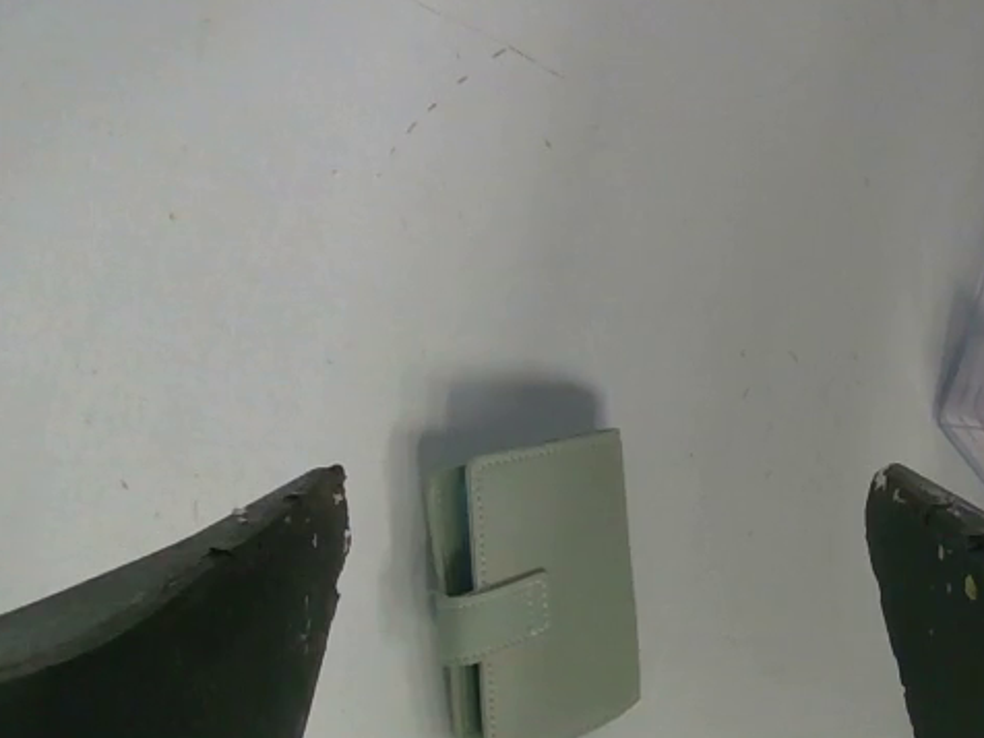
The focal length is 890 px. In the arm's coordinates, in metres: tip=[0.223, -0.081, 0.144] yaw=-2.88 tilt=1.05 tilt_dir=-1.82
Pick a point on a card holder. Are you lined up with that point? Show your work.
Card holder: at (530, 513)
Going straight down, the gripper lands at: (289, 432)
Offset right in the picture ≈ 0.071 m
Offset up in the picture ≈ -0.029 m
Picture right, in the arm's axes = (cos(yaw), sin(yaw)) = (cos(-2.88), sin(-2.88)) = (-0.966, -0.259)
Picture up, in the arm's axes = (-sin(yaw), cos(yaw)) = (0.259, -0.966)
Move = offset right × picture right + offset up × picture up = 0.071 × (-0.966, -0.259) + (-0.029) × (0.259, -0.966) = (-0.076, 0.010) m
Target = tip + move = (0.223, -0.081) + (-0.076, 0.010) = (0.147, -0.071) m
Length of the move = √((-0.076)² + 0.010²) = 0.077 m
Lined up (within 0.02 m)? 0.077 ≥ 0.02, so no
